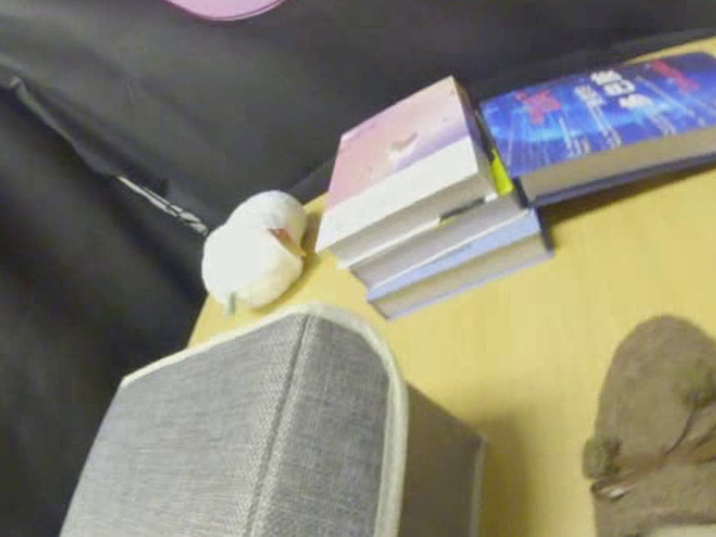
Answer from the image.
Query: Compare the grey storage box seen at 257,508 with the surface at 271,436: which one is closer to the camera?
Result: That would be the grey storage box seen at 257,508.
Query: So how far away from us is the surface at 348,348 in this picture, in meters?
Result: The camera is 0.207 meters from the surface at 348,348.
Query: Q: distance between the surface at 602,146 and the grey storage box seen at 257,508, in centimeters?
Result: Estimated: 36.1 centimeters.
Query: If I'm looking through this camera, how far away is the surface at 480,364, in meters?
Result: It's about 0.363 meters away.
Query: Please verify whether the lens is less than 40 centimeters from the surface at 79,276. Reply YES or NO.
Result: NO
